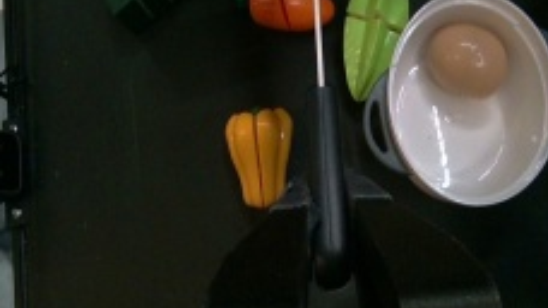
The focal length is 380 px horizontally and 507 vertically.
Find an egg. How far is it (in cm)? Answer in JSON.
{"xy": [467, 58], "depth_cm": 27.8}
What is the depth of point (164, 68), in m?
0.32
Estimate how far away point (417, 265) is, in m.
0.08
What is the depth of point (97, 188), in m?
0.30
